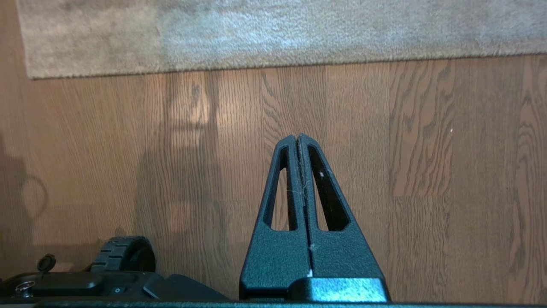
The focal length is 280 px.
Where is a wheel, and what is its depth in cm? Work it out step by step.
Position in the image: (126, 255)
Endpoints: (97, 254), (154, 254)
Span in the image = 154 - 97 = 57 px
True span ~ 10.6 cm
Depth = focal length * true span / span in the image = 280 * 10.6 / 57 = 52.1 cm
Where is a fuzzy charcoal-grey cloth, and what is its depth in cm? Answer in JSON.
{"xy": [90, 37], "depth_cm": 54.6}
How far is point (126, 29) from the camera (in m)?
0.541
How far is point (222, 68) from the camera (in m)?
0.545
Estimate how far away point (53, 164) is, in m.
0.595
